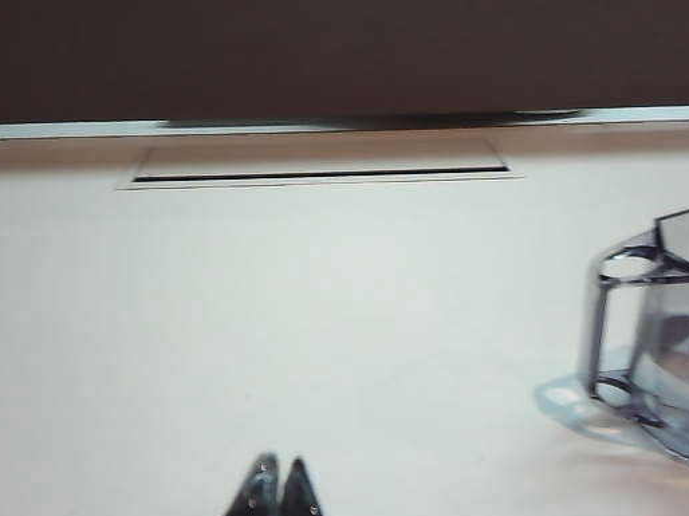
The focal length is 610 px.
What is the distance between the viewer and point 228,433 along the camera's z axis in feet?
1.033

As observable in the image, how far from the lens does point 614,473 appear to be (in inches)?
11.43

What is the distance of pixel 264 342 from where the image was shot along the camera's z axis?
1.238 feet

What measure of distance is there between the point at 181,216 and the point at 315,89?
0.239 m

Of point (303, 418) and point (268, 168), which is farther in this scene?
point (268, 168)

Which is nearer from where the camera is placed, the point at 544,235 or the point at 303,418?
the point at 303,418

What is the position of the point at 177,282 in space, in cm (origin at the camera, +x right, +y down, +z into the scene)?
(-12.0, 1.7, 43.9)

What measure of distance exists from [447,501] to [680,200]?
0.402 m

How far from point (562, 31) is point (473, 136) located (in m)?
0.143

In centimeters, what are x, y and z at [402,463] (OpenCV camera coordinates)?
(2.8, 9.9, 29.7)

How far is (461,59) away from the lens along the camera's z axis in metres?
0.667

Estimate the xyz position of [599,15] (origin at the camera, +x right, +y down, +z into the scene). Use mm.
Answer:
(274, -260, 649)

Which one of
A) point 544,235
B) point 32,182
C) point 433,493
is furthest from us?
point 32,182

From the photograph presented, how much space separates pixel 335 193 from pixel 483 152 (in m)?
0.188

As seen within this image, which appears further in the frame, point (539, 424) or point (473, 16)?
point (473, 16)

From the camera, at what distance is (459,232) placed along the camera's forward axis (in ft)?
1.638

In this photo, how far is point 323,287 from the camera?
1.415ft

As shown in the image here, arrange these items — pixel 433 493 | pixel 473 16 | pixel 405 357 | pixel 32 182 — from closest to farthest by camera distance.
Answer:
pixel 433 493
pixel 405 357
pixel 32 182
pixel 473 16

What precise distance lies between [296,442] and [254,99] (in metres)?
0.466

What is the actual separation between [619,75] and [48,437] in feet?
2.183

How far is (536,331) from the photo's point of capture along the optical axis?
1.263 ft

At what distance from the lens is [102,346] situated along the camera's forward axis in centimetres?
37.7

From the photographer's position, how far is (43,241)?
0.495 m
